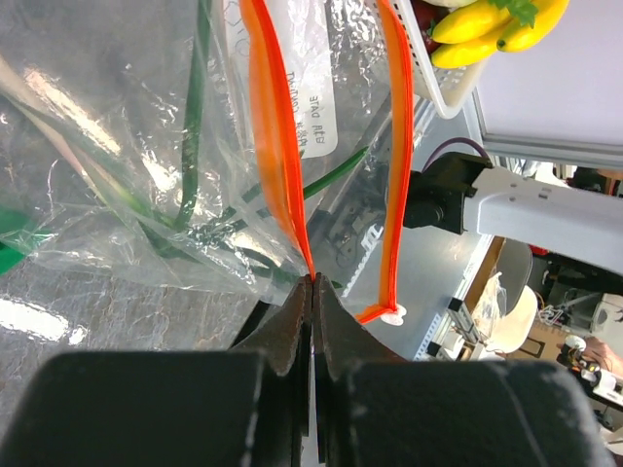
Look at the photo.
Looking through the camera, the surface at (x=588, y=163) is about 656 mm away.
A string stretched from the surface at (x=196, y=53) to the surface at (x=114, y=178) would measure 120 mm.
Measured point to point, the surface at (x=55, y=287) and the surface at (x=588, y=163) are 780 mm apart.
Along the depth axis, the surface at (x=55, y=287) lies beyond the surface at (x=402, y=385) by 241 mm.
